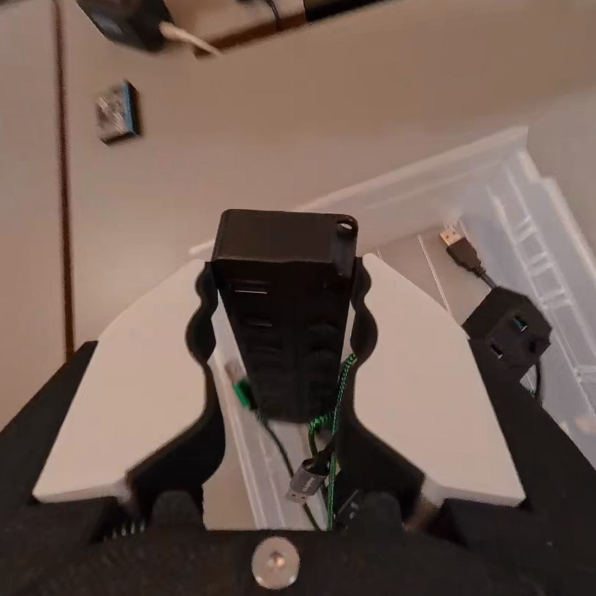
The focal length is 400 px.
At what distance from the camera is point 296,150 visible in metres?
0.36

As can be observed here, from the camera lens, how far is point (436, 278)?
1.066ft

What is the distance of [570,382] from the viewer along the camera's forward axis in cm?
26.3

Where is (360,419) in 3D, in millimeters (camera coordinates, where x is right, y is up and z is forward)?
(11, -22, 74)

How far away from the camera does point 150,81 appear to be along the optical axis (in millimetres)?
406

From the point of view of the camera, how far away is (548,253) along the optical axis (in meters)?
0.24

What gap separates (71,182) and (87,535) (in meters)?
0.44

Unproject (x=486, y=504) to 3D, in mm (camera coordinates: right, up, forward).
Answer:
(29, -32, 63)

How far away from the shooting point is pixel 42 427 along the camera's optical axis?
0.07 meters

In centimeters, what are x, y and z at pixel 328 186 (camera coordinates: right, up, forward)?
(2.6, 10.0, 35.4)

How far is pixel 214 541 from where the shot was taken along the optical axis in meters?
0.05

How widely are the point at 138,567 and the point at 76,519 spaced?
0.01 meters

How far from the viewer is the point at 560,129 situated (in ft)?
1.07

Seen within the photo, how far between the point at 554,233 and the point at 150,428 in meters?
0.24

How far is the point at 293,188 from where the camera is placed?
1.180 feet
